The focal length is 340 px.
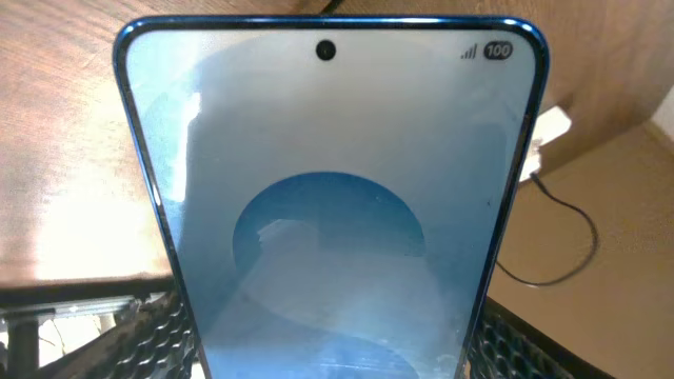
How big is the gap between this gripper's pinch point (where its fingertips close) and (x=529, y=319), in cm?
83.3

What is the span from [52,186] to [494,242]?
0.294m

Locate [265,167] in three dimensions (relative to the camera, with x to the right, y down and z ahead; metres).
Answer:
(-0.014, -0.004, 0.069)

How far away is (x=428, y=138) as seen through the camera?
0.213 ft

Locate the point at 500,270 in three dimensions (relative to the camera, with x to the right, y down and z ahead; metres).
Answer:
(0.390, 0.191, 0.814)

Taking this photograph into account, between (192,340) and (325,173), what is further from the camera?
(192,340)

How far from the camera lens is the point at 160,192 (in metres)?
0.072

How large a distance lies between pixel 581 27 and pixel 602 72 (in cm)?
14.4

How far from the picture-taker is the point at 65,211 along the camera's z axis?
0.272m

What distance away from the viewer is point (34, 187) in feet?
0.782

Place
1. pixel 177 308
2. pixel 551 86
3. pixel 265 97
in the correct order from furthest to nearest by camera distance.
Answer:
pixel 551 86
pixel 177 308
pixel 265 97

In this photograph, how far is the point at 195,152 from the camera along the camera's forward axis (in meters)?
0.068

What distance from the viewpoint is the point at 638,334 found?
657 mm

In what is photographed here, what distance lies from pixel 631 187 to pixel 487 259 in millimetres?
871

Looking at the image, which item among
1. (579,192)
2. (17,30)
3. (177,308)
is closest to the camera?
(177,308)

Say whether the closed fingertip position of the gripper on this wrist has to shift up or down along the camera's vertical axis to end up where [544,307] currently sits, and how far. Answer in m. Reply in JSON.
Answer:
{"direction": "down", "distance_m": 0.227}

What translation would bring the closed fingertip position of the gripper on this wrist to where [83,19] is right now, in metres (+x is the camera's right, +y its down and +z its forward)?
(-0.118, -0.114, 0.064)

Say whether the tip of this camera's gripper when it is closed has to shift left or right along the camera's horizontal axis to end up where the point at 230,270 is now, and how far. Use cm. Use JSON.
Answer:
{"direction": "left", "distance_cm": 2.5}

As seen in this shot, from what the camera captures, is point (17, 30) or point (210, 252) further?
point (17, 30)

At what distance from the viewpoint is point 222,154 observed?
0.222ft

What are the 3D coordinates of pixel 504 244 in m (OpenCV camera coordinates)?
(0.407, 0.133, 0.827)

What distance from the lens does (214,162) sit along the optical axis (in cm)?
6.9

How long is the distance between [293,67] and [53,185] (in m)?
0.269

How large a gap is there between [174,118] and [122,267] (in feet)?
1.359

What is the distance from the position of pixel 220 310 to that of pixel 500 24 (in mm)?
87

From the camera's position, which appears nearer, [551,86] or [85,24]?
[85,24]

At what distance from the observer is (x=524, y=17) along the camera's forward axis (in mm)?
276
